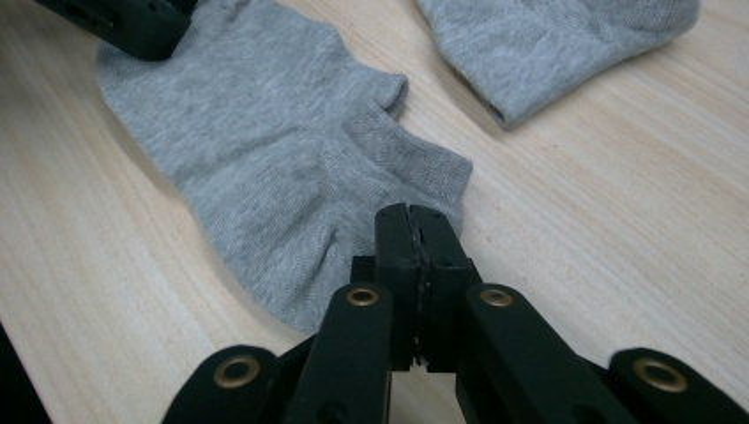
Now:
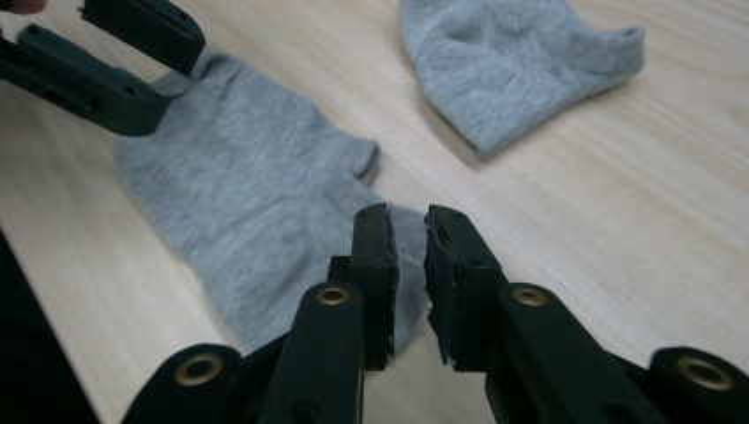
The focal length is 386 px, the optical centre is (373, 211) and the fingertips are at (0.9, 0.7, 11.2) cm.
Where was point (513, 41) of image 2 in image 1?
out of view
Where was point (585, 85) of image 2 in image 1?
[628, 44]
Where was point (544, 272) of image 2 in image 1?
[580, 260]
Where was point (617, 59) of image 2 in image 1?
[669, 11]
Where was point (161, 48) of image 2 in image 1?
out of view
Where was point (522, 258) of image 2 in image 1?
[553, 243]
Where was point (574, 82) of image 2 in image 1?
[616, 39]
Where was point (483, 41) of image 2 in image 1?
out of view
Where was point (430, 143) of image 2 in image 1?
[445, 109]
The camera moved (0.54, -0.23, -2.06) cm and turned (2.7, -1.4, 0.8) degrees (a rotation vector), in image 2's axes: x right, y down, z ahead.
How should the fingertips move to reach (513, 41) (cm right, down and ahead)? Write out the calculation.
In image 1: out of view, so can't triangulate
Depth ≈ 16.3 cm
Right of the camera = (x − centre x) × depth ÷ focal length = (513 − 373) × 16.3 ÷ 386 = 5.9 cm
Down from the camera = (y − centre y) × depth ÷ focal length = (41 − 211) × 16.3 ÷ 386 = -7.2 cm
From the fingertips = (right, down, depth) − fingertips = (5.9, -7.2, 16.3) − (0.9, 0.7, 11.2) = (5.0, -7.9, 5.1) cm
Would closing now pinch that exact spot? no
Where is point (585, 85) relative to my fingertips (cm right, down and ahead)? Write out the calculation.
In image 1: (628, 44)
Lens distortion: small
Without the rotation = (628, 44) rotated by (-2.7, 1.4, -0.8) degrees = (634, 59)
Disparity in x = 634 − 585 = 49 px
Pixels from centre = 634 − 373 = 261 px
Depth = (focal length × move right − pixels from centre × move ahead) ÷ disparity = (386 × 0.54 − 261 × (-2.06)) ÷ 49 = (208.44 − (-537.66)) ÷ 49 = 746.1 ÷ 49 = 15.2 cm
Right of the camera = (x − centre x) × depth ÷ focal length = (585 − 373) × 15.2 ÷ 386 = 8.3 cm
Down from the camera = (y − centre y) × depth ÷ focal length = (85 − 211) × 15.2 ÷ 386 = -5.0 cm
From the fingertips = (right, down, depth) − fingertips = (8.3, -5.0, 15.2) − (0.9, 0.7, 11.2) = (7.4, -5.7, 4.0) cm
Would closing now pinch that exact spot? no
